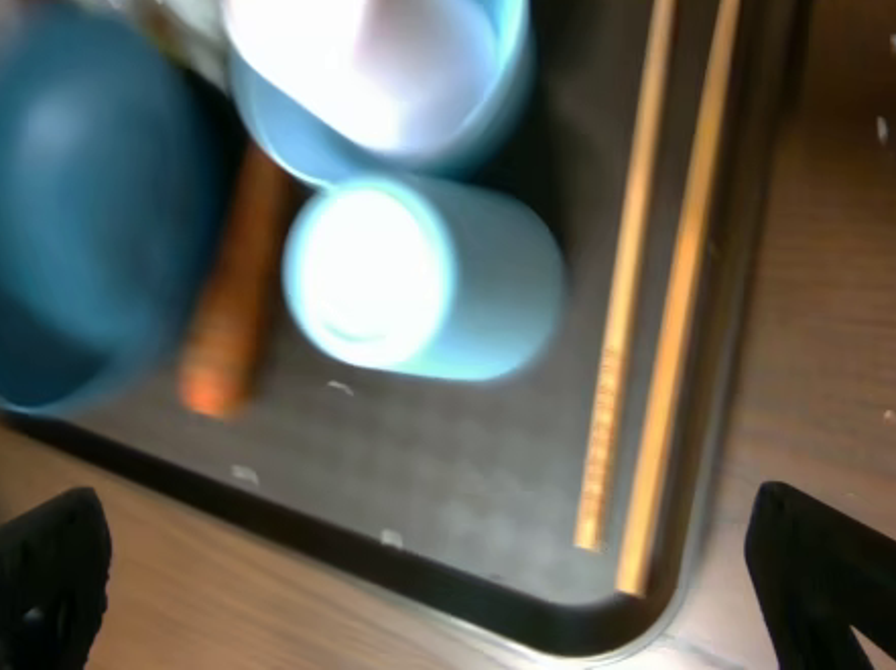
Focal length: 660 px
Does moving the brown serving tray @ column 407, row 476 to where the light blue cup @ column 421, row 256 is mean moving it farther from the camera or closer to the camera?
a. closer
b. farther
a
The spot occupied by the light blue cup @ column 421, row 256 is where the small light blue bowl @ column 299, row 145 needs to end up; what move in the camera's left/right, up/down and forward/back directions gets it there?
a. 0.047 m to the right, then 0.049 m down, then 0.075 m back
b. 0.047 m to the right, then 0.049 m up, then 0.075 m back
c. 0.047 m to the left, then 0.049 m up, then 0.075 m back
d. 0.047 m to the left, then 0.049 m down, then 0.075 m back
a
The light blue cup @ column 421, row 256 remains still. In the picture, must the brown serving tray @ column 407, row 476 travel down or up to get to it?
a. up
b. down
a
